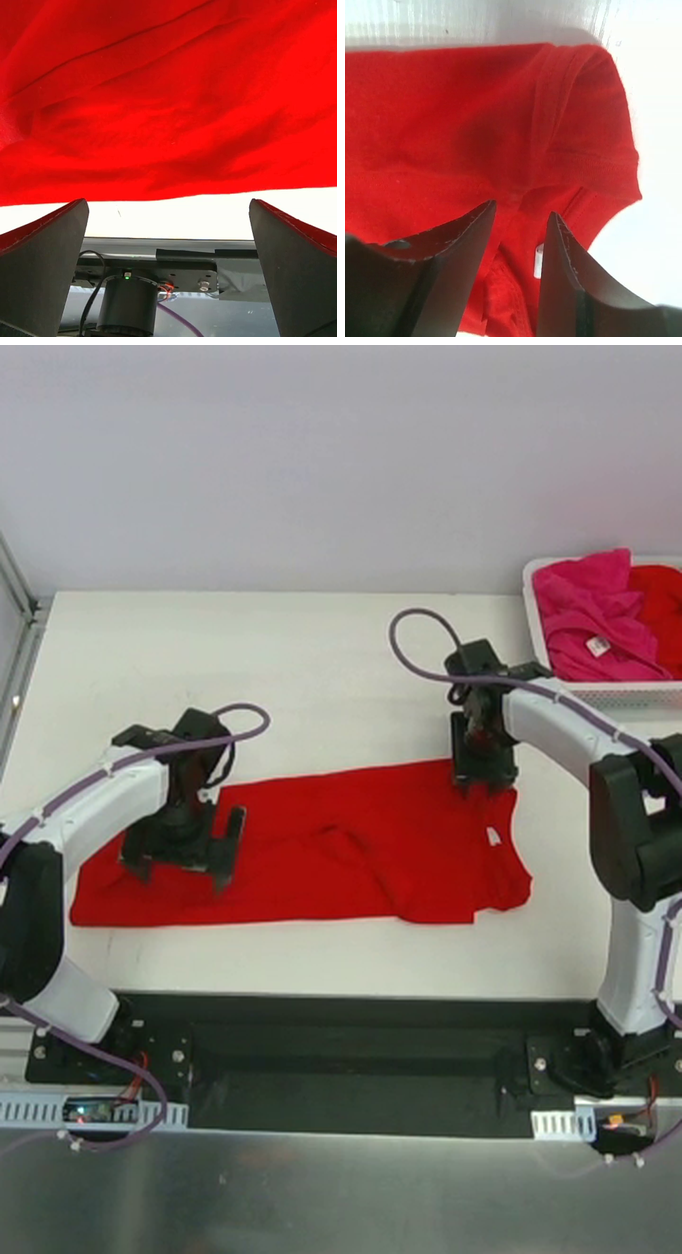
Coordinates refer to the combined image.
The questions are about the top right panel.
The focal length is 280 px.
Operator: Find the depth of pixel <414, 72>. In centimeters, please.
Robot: 12.8 centimeters.
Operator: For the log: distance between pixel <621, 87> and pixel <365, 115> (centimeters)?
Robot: 12.3 centimeters.
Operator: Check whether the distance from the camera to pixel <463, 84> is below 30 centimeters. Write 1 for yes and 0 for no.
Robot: 1
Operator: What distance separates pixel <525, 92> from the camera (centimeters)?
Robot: 12.8 centimeters.
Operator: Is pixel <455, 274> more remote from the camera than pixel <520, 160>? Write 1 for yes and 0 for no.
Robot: 0
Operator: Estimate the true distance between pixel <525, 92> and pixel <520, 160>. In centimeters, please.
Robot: 3.5 centimeters.
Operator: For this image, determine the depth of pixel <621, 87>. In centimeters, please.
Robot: 12.3 centimeters.
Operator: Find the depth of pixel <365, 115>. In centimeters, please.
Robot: 14.0 centimeters.
